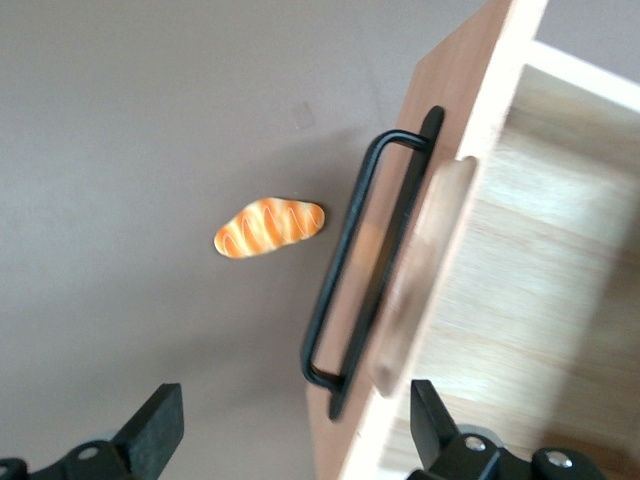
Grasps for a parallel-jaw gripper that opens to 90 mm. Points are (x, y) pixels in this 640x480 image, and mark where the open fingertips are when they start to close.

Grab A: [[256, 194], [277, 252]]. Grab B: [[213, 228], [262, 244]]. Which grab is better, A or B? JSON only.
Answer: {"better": "A", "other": "finger_hits_object"}

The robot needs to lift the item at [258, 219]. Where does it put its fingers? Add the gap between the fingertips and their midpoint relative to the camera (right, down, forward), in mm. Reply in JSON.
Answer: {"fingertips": [[257, 191], [279, 253]], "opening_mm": 81, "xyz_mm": [-67, -28, 478]}

